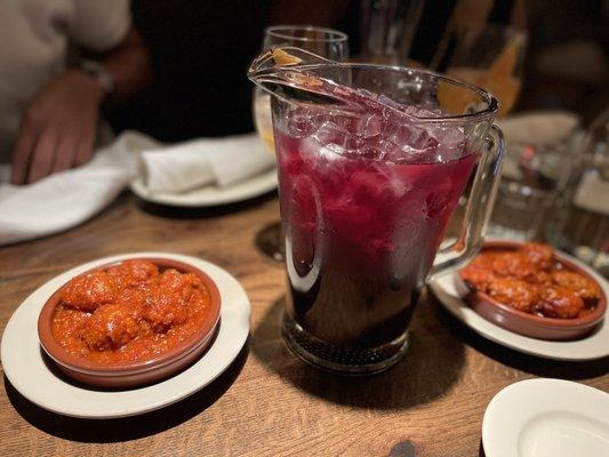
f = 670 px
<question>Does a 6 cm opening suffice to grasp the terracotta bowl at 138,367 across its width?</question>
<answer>no</answer>
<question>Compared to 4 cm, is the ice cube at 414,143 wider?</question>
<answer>no</answer>
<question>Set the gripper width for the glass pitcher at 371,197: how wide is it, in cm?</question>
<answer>14.8 cm</answer>
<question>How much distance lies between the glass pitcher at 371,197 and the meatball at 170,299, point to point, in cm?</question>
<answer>16.2 cm</answer>
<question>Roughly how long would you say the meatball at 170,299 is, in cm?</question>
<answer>4.8 cm</answer>
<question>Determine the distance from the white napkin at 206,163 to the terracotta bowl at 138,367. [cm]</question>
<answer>36.7 cm</answer>
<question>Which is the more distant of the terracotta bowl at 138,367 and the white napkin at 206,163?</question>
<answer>the white napkin</answer>
